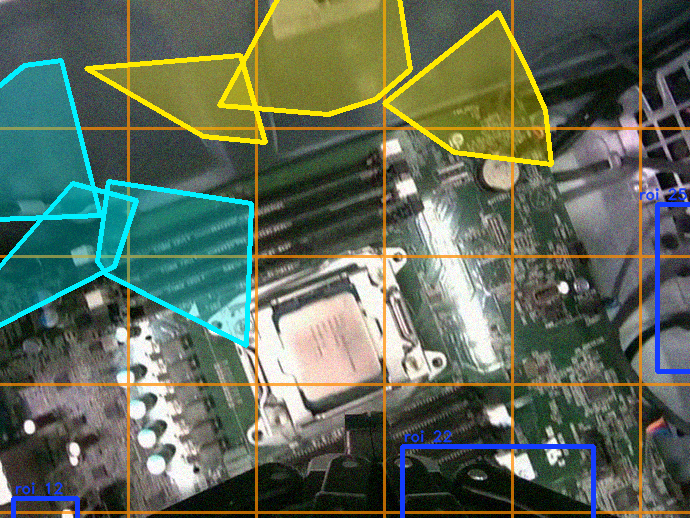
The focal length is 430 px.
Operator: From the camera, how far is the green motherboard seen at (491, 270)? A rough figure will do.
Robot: Estimated at 221 mm.
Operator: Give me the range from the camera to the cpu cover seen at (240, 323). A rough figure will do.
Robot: Roughly 200 mm.
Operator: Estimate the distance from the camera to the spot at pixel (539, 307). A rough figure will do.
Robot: About 221 mm from the camera.
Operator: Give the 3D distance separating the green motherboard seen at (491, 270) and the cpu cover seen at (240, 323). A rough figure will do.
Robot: 128 mm
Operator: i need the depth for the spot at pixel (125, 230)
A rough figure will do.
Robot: 203 mm from the camera.
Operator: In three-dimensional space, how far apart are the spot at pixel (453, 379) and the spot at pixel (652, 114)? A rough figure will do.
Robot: Looks like 179 mm.
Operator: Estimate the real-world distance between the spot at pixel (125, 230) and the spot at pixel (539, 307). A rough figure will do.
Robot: Straight line: 210 mm.
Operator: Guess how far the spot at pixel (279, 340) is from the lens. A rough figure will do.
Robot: 200 mm.
